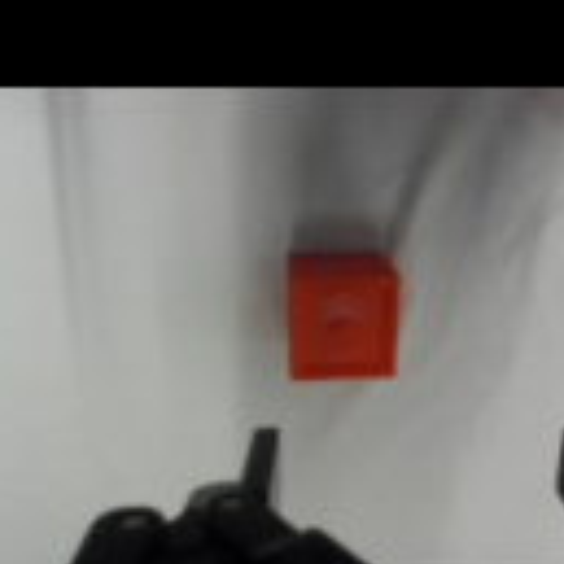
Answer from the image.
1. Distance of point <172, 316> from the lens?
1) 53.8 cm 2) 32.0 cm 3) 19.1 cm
2
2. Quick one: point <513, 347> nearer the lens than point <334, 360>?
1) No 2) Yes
1
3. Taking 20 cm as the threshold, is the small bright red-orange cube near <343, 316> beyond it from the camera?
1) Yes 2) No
1
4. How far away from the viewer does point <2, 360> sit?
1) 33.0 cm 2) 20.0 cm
1
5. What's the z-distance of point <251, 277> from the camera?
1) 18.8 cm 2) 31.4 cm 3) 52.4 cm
2
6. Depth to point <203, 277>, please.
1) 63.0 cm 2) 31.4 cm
2
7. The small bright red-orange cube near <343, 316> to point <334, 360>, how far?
2.5 cm.
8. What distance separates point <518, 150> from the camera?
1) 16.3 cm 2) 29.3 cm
2
